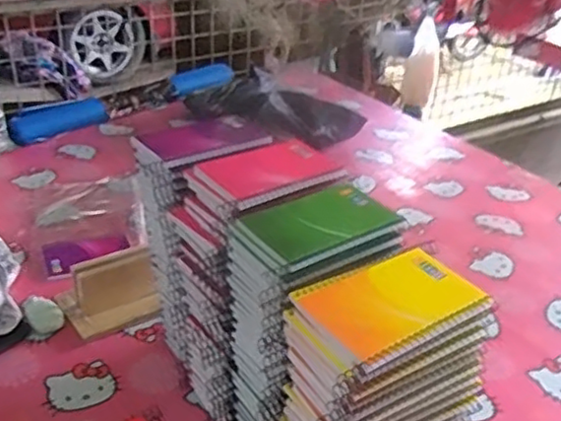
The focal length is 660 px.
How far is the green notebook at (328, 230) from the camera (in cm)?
58.0
